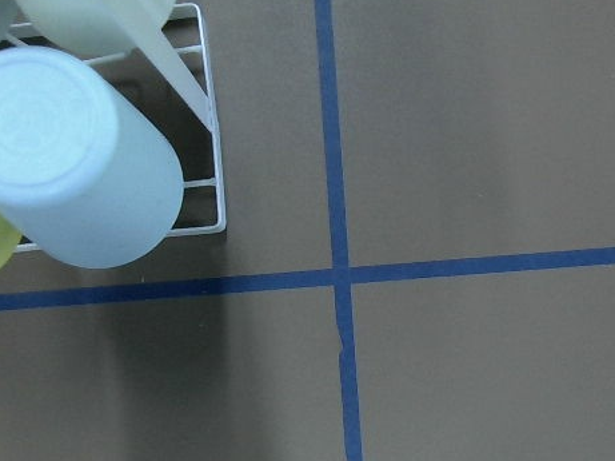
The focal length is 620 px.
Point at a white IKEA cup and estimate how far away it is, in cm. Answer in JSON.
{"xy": [48, 143], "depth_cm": 20.7}
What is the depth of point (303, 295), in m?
0.364
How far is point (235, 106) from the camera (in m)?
0.366
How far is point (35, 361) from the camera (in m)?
0.361
